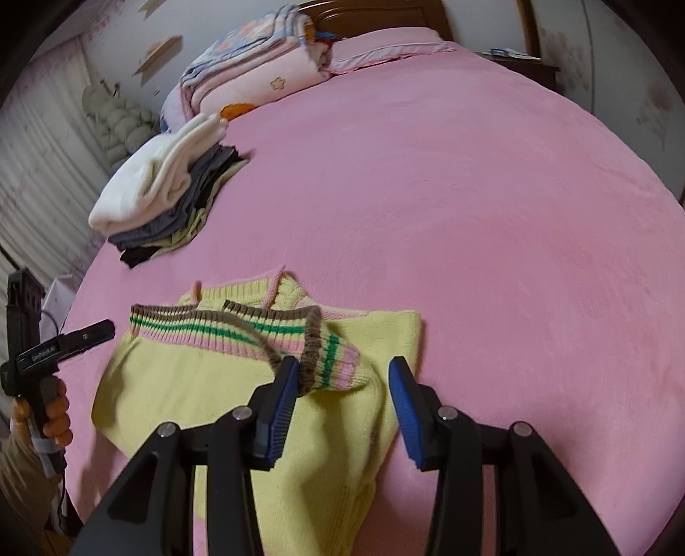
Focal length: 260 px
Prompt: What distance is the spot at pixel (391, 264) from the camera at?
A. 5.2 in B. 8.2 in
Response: B.

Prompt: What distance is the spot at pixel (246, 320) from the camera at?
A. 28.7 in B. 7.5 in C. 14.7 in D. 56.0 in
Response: B.

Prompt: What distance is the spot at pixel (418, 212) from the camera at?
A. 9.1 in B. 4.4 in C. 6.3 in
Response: A.

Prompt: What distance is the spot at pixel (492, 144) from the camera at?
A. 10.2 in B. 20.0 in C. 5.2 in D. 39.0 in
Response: A.

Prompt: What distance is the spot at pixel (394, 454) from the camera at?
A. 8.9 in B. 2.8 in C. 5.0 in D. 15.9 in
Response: C.

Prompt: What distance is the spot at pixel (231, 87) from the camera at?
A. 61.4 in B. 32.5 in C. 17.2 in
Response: B.

